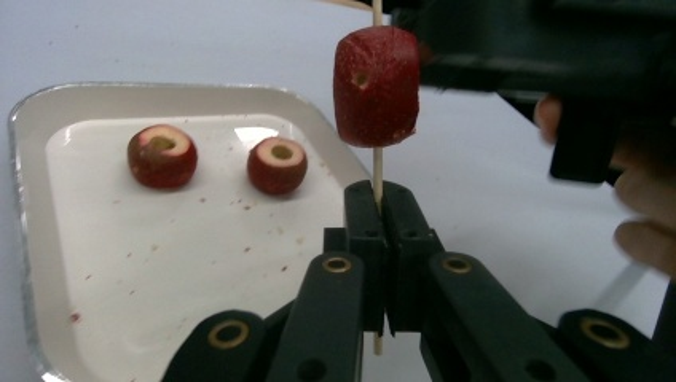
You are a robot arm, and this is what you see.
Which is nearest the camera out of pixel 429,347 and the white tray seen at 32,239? Pixel 429,347.
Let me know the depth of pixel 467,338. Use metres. About 0.049 metres.
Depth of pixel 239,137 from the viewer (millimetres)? About 203 millimetres.
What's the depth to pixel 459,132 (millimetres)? About 335 millimetres.
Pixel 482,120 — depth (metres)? About 0.380 metres.
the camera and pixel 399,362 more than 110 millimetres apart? Yep.
